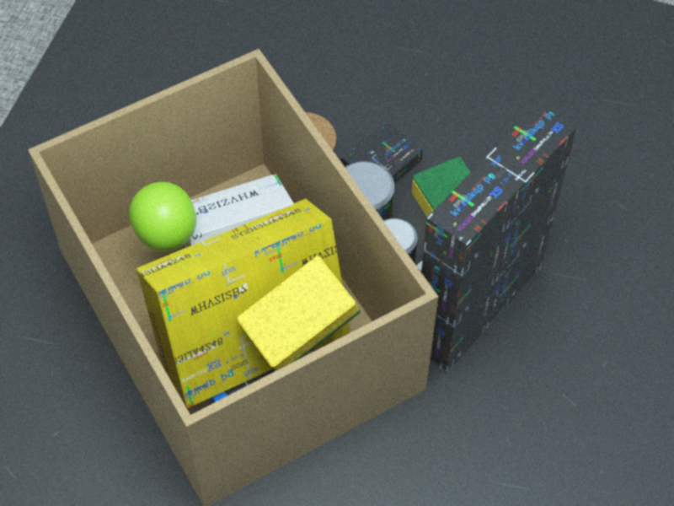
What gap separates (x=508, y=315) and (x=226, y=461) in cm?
41.9

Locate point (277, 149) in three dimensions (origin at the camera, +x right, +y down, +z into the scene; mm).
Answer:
(-75, -131, 1682)

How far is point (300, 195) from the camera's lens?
1680mm

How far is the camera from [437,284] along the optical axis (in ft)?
4.809

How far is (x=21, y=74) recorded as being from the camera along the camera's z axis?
274.4 cm

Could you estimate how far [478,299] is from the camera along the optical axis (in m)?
1.529

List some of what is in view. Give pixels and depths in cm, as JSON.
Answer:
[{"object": "sponge", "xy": [298, 314], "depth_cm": 144.2}]

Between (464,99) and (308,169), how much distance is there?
1.101ft

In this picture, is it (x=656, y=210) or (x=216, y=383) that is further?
(x=656, y=210)

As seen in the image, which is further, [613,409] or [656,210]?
[656,210]

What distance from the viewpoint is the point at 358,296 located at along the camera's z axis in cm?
164.7

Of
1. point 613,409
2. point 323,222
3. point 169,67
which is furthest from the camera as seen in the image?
point 169,67

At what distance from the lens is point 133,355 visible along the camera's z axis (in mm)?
1476

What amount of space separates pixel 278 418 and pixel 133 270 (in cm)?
35.3

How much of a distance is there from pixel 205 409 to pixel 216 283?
162 millimetres

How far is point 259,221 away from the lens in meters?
1.502

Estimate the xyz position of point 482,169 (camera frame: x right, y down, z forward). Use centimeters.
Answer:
(15.5, -8.9, 141.3)

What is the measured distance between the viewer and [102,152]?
61.91 inches
